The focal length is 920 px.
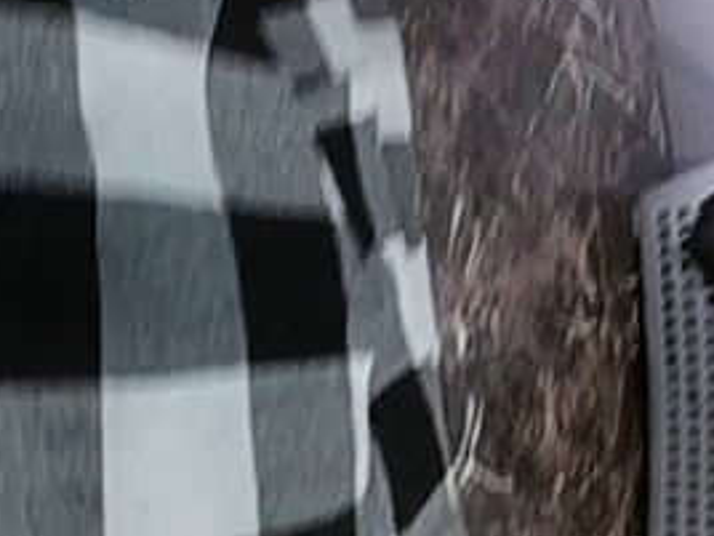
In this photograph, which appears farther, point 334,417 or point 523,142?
point 523,142

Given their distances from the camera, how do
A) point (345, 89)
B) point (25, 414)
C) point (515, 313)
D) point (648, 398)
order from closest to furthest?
point (25, 414) → point (345, 89) → point (515, 313) → point (648, 398)

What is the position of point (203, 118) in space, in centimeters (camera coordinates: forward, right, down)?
(19.2, -3.2, -3.2)

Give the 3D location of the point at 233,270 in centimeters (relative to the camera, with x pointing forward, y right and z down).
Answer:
(19.2, -2.6, 0.1)

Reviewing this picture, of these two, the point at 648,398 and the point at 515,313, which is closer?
the point at 515,313

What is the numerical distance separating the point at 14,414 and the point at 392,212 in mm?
153

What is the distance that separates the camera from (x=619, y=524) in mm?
495

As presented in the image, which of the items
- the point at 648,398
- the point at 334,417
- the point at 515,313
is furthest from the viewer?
the point at 648,398

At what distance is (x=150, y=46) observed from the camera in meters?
0.181

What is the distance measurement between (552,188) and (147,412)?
0.303 metres

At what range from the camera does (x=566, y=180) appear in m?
0.448

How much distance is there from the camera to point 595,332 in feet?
1.539

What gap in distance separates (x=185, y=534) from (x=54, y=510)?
0.098 feet

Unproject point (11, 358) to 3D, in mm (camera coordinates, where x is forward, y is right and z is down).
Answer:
(146, -58, 15)

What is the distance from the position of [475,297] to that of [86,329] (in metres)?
0.212

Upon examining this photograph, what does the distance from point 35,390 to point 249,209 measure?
0.069 m

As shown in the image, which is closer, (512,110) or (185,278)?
(185,278)

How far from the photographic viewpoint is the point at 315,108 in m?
0.237

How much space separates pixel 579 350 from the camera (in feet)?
1.461

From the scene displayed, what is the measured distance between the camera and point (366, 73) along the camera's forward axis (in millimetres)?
268

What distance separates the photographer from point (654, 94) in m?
0.626

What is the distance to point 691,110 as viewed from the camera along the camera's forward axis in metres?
0.718

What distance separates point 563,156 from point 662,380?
162 mm
